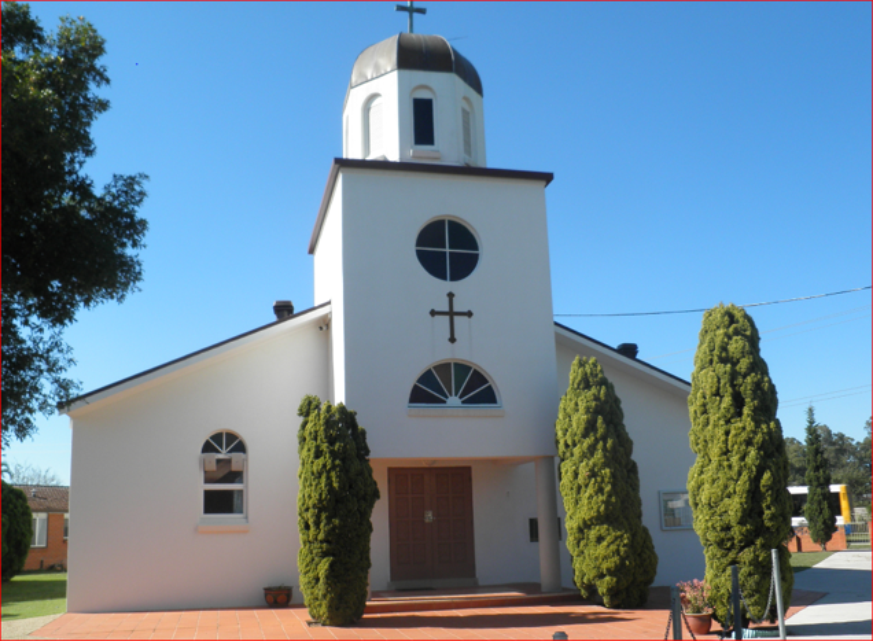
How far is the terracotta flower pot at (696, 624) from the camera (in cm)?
1136.7
